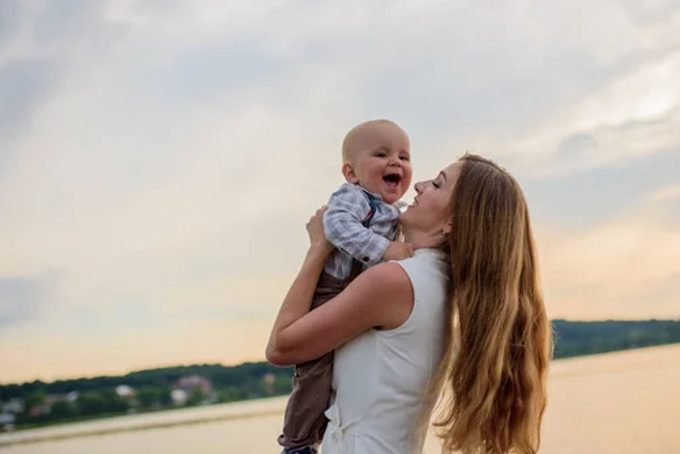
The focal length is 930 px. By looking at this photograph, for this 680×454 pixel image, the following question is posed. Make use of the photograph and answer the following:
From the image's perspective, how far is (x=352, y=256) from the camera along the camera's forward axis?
279 centimetres

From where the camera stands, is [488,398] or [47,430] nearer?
[488,398]

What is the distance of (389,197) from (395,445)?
849 mm

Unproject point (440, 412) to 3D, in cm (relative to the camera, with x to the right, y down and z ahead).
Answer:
(31, 56, 282)

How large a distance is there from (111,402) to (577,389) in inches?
834

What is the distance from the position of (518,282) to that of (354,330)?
0.54 meters

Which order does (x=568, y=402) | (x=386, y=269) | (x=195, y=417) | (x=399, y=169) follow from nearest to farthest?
(x=386, y=269)
(x=399, y=169)
(x=568, y=402)
(x=195, y=417)

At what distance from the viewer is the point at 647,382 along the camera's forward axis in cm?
2826

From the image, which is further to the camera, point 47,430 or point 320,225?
point 47,430

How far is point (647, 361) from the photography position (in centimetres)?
4506

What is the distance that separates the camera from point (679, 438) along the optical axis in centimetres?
1463

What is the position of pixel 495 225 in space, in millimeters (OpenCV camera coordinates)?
(441, -4, 2628)

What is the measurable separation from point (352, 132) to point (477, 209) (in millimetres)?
680

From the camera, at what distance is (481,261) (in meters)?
2.61

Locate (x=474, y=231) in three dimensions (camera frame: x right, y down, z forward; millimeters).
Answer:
(381, 12, 2612)

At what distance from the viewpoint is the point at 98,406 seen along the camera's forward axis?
41382 millimetres

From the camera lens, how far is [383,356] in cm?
254

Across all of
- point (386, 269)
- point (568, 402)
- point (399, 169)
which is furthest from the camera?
point (568, 402)

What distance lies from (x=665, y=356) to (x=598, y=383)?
64.6 feet

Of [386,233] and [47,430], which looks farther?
[47,430]

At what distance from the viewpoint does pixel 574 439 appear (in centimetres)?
1627

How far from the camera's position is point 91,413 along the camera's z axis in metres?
42.6

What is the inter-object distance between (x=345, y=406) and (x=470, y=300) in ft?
1.51
